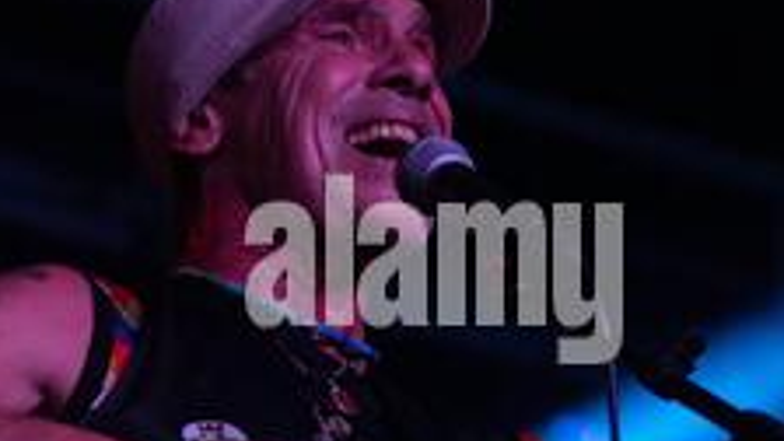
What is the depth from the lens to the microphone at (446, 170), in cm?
286.7
